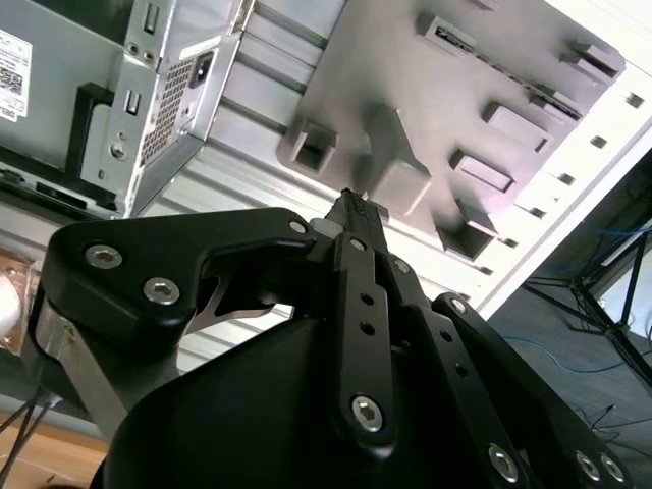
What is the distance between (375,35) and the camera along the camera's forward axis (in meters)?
0.31

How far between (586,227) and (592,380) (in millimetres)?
821

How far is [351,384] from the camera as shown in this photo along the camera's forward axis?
69 mm

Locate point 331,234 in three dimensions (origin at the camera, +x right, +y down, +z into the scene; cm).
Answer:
(0.2, -0.2, 13.8)

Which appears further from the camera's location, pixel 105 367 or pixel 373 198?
pixel 373 198

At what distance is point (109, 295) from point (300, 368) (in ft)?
0.12

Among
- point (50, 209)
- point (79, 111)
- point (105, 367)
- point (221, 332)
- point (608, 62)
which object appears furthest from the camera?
point (221, 332)

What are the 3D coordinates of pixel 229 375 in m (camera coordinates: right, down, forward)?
(-0.016, 0.023, 0.069)

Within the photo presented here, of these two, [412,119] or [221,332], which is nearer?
[412,119]

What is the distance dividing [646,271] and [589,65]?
4.222ft

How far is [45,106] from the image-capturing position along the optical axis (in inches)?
7.84

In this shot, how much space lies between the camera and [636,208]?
126.8 centimetres

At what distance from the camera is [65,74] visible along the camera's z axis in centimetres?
19.1

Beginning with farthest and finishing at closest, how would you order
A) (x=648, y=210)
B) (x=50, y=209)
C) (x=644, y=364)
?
(x=648, y=210), (x=644, y=364), (x=50, y=209)

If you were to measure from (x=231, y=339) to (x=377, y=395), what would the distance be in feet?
1.49

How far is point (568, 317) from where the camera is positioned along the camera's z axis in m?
1.53

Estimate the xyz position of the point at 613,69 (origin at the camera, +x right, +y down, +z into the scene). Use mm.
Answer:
(214, -127, 296)

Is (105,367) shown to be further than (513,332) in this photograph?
No

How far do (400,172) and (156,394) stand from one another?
0.605ft

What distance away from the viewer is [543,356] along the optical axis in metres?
1.65

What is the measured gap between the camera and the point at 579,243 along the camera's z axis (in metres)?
1.34

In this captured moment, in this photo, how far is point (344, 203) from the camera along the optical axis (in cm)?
16.2
